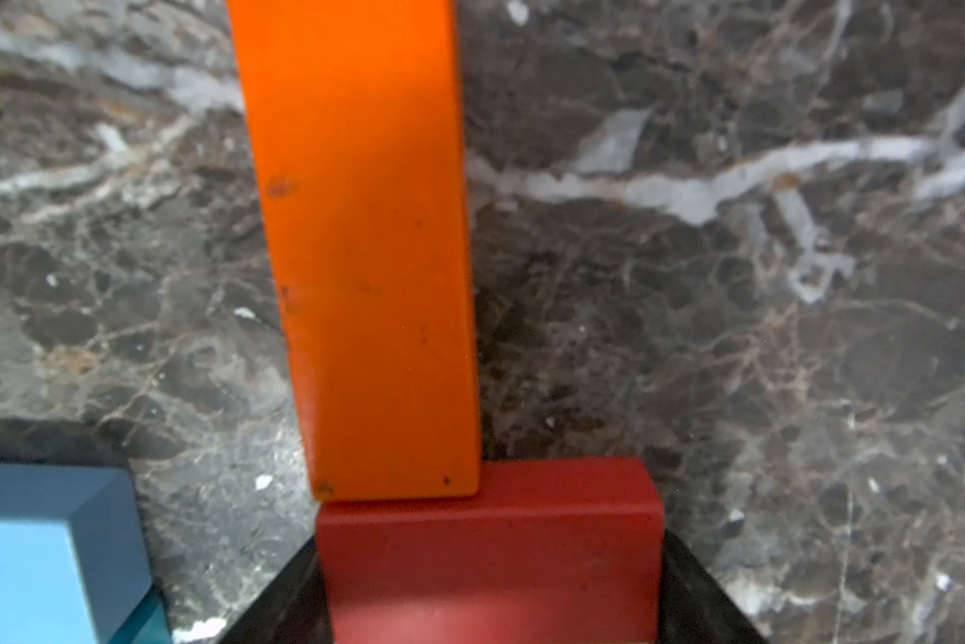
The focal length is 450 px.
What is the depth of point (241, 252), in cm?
8.1
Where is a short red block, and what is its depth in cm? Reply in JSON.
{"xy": [529, 565], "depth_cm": 8.0}
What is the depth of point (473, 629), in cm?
8.3
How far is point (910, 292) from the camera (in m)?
0.082
